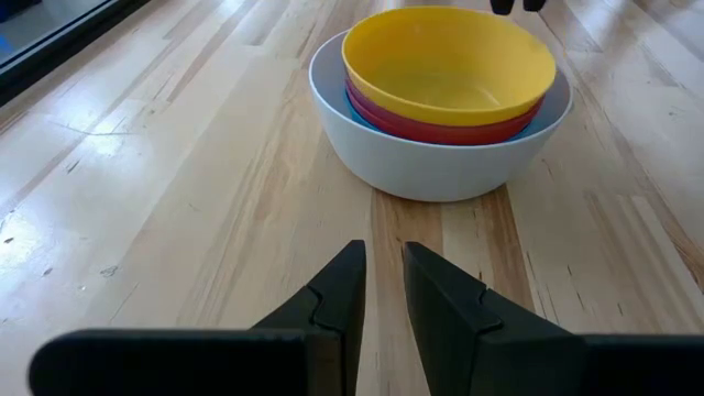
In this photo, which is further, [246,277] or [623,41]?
[623,41]

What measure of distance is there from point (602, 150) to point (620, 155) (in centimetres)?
1.3

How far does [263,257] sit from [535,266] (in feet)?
0.49

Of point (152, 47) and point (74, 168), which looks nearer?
point (74, 168)

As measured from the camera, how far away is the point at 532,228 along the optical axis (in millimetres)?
212

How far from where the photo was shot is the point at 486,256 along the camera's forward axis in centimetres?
19.8

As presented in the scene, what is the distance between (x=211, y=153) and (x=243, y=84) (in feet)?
0.32

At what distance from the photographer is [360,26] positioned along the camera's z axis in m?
0.22

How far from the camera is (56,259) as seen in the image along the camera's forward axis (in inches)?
7.86

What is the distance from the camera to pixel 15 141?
0.892 feet

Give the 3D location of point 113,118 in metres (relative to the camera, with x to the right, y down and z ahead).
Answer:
(-0.199, -0.069, 0.291)

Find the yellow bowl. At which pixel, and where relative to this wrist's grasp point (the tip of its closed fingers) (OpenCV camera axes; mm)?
[452,66], offset (60, -116, 146)

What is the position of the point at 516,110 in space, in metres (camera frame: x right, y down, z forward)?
(0.079, -0.045, 0.174)

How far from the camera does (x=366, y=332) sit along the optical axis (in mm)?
170

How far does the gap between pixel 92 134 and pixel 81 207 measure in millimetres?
82

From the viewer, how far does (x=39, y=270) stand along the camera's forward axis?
0.639ft

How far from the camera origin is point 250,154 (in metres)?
0.26

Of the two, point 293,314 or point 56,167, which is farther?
point 56,167

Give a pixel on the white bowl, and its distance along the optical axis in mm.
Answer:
(440,165), 181 mm
